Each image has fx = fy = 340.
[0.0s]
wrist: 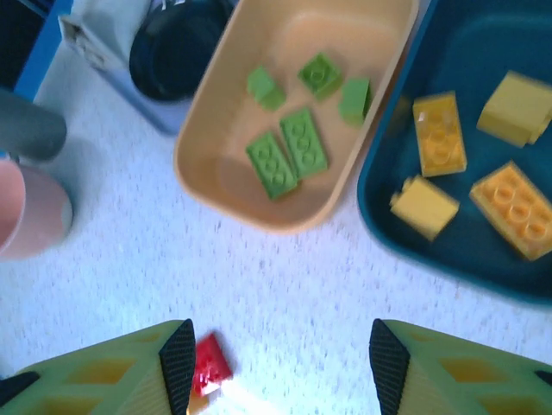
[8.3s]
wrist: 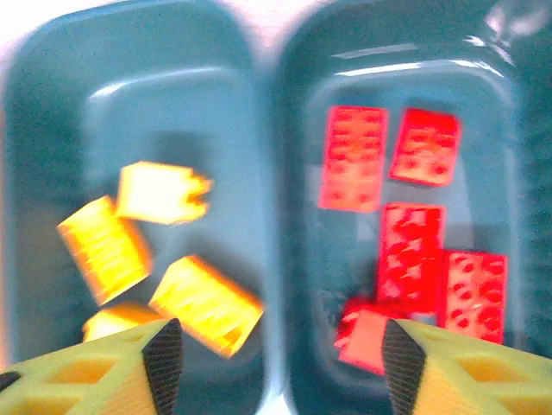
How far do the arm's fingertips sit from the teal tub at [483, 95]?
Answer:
207 millimeters
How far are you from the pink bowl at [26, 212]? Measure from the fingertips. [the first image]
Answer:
380 millimeters
